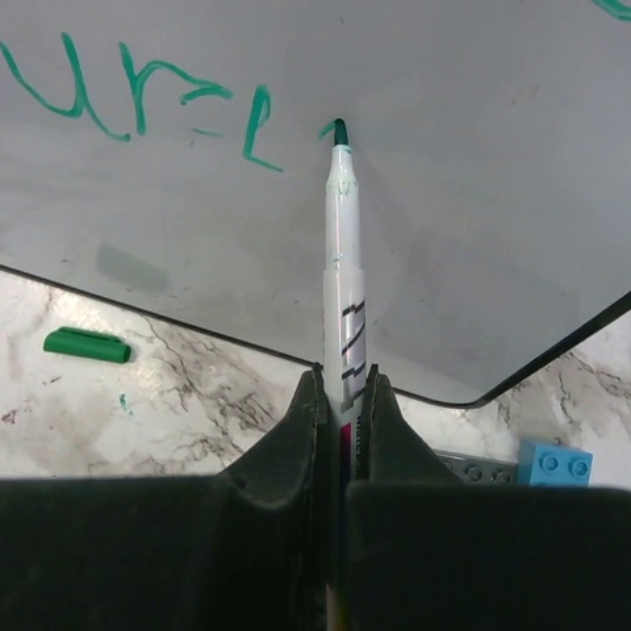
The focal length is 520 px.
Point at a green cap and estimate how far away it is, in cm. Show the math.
Pixel: (91, 345)
Edge pixels: (46, 337), (130, 351)
Size in the image = √((130 - 46)² + (351 - 337)²) = 85 px
Actual size ≈ 4.4 cm
Distance = focal length × actual size / size in the image = 520 × 4.4 / 85 = 26.9 cm
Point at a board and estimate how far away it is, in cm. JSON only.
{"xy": [550, 147], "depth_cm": 11.6}
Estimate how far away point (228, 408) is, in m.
0.286
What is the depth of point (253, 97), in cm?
12.6
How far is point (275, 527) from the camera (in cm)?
4.5
